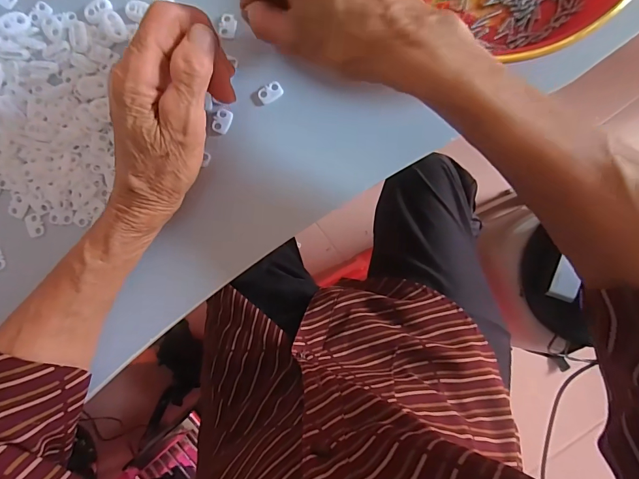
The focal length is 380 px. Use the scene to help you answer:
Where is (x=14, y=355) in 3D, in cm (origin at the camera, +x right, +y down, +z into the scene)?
(-18.9, 7.2, 21.3)

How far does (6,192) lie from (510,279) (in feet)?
2.254

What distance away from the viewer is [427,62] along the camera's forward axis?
7.56 inches

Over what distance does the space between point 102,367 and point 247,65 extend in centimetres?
25.3

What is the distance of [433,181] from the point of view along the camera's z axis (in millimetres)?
535

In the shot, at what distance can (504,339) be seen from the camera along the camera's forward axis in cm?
47.7

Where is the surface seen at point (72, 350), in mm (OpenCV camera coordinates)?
(-164, 74, 232)

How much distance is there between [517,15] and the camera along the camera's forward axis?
0.286 metres

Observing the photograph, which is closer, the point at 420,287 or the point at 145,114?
the point at 145,114

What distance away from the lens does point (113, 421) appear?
95.8 centimetres

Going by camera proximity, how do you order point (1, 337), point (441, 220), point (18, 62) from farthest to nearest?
1. point (441, 220)
2. point (18, 62)
3. point (1, 337)

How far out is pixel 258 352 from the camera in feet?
1.397

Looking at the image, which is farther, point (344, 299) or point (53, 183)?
point (344, 299)

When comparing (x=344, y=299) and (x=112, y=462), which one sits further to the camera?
(x=112, y=462)

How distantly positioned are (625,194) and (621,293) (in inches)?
2.20

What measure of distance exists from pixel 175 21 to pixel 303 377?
288 millimetres

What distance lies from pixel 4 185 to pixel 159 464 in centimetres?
71.9

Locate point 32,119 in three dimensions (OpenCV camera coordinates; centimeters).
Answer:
(-21.4, -8.9, 26.2)

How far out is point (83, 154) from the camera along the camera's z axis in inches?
10.61

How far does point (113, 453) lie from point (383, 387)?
0.982 meters

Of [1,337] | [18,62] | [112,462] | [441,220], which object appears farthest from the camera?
[112,462]

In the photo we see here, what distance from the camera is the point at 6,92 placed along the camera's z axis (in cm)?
26.1

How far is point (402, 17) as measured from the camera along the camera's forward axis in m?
0.193
